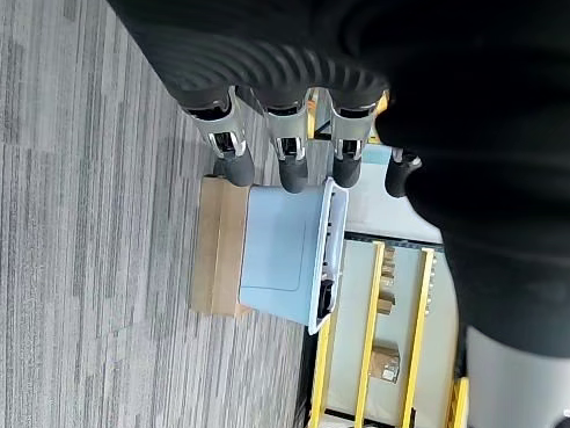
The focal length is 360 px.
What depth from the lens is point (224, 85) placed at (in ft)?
0.350

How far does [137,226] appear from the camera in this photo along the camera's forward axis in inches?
34.79

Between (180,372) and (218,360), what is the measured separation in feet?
0.802

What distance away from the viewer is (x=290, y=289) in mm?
1029

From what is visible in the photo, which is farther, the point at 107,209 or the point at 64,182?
the point at 107,209

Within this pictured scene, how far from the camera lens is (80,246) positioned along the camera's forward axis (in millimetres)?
744

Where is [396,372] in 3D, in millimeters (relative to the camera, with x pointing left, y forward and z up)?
(-746, 2270, -1061)

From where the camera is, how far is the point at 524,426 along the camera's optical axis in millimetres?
56

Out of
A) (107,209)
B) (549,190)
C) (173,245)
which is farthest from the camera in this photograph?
(173,245)

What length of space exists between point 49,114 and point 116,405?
656mm

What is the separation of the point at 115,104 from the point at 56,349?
496 millimetres

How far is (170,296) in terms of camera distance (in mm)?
1020

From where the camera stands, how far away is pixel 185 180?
103.8 cm

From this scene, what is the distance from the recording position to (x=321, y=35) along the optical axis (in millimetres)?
70

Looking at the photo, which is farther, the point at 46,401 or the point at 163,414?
the point at 163,414

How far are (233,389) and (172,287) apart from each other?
70.6cm

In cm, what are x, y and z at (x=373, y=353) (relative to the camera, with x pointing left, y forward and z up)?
(-60.1, 233.6, -94.6)

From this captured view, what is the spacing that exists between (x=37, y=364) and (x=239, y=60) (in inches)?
31.56

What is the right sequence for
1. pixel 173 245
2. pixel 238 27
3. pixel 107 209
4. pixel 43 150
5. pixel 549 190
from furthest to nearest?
1. pixel 173 245
2. pixel 107 209
3. pixel 43 150
4. pixel 238 27
5. pixel 549 190

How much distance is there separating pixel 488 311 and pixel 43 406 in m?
0.878

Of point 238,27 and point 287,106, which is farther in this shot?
point 287,106

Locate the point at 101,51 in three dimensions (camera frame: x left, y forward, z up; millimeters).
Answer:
(341, 758, 299)

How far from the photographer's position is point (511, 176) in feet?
0.164
